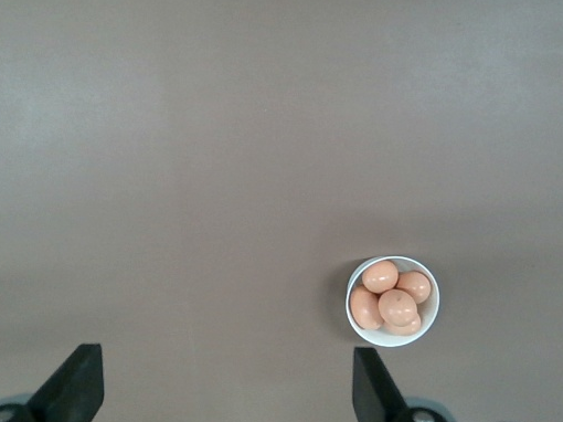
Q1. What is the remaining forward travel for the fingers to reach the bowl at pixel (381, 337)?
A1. About 360 millimeters along the axis.

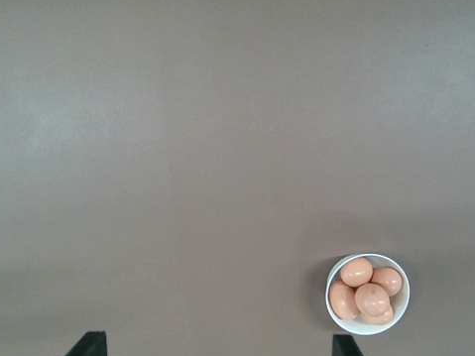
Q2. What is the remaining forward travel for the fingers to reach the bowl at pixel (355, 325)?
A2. About 360 millimeters along the axis.

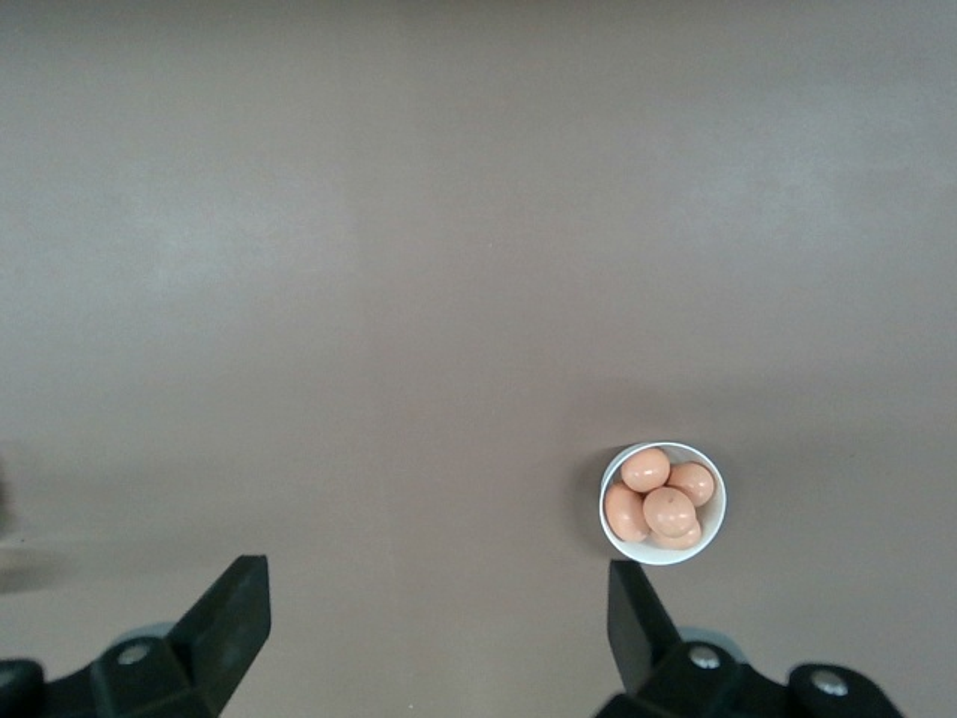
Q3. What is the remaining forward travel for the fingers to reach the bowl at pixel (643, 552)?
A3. About 359 millimeters along the axis.

